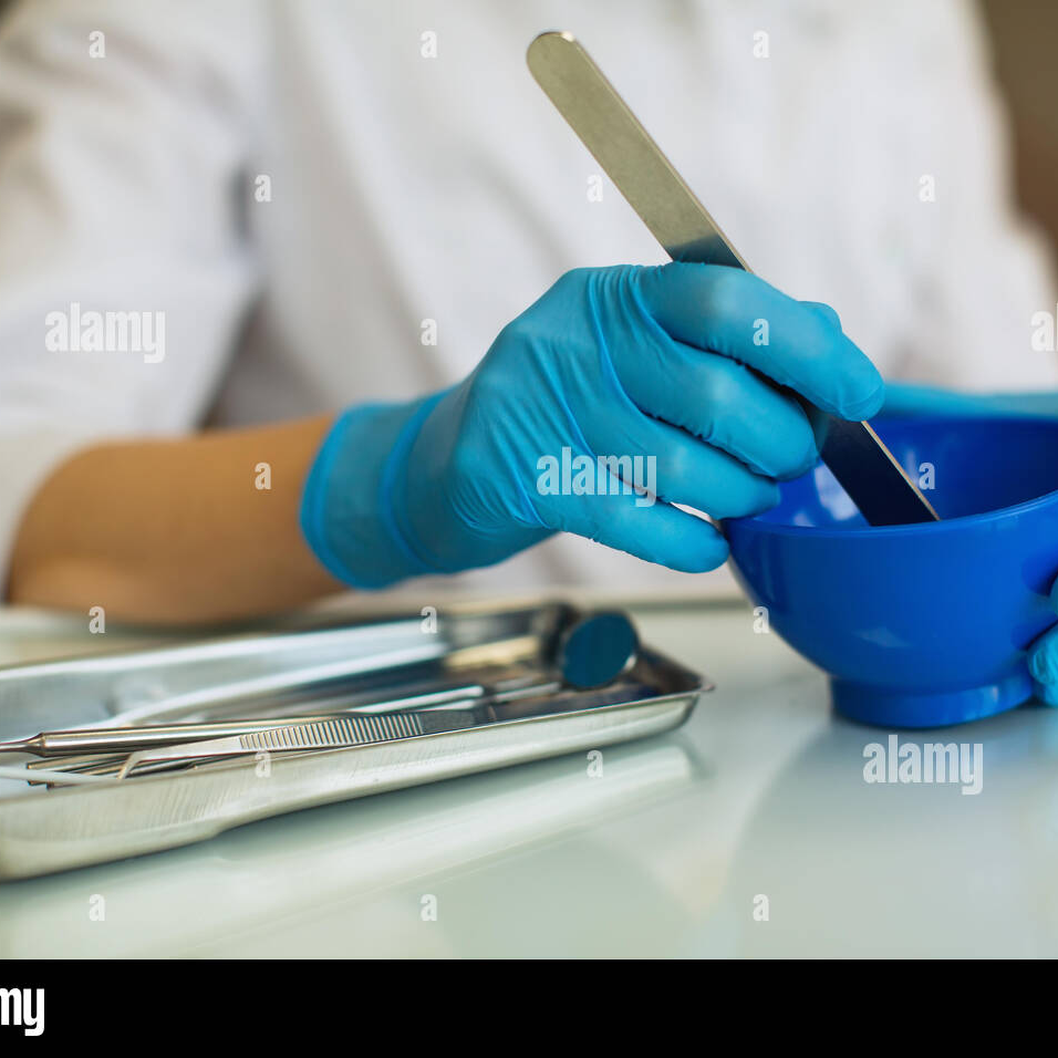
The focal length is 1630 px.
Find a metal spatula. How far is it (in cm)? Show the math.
Position in the image: (703, 248)
Endpoints: (539, 37), (906, 520)
Apparent span = √((906 − 539)² + (520 − 37)²) = 607 px
Physical span ≈ 14.9 cm
Distance from the camera = focal length × physical span / apparent span = 1630 × 14.9 / 607 = 40.0 cm
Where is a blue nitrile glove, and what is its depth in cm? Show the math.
Position in the image: (591, 411)
Endpoints: (302, 522), (854, 345)
Apparent span = √((854 − 302)² + (522 − 345)²) = 580 px
Physical span ≈ 15.5 cm
Distance from the camera = focal length × physical span / apparent span = 1630 × 15.5 / 580 = 43.6 cm
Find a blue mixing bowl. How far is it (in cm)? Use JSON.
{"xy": [927, 574], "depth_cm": 40.0}
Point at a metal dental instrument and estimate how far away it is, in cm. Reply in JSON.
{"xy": [573, 662], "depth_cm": 45.6}
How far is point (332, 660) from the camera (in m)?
0.48
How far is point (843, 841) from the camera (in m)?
0.38
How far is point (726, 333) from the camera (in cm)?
41.0
